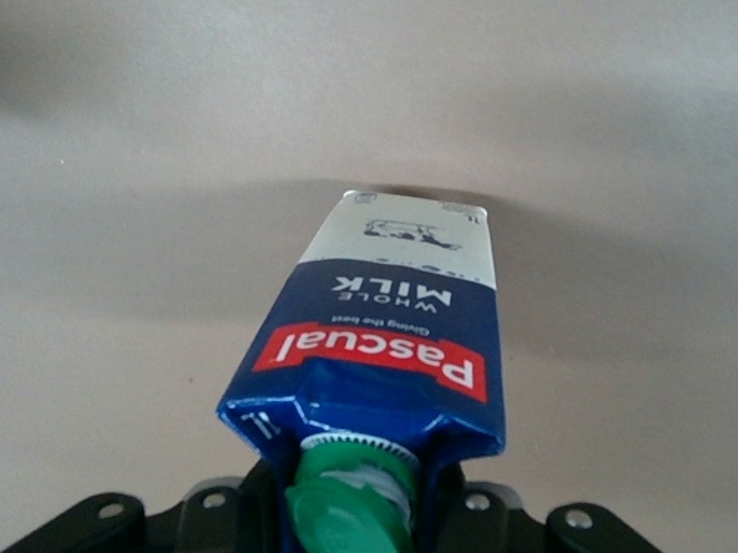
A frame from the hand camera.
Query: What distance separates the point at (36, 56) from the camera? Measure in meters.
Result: 0.34
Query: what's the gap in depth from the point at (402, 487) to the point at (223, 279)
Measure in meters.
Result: 0.24
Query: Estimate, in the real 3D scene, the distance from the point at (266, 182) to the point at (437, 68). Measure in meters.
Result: 0.12
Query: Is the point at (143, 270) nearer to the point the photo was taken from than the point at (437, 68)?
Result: Nope.
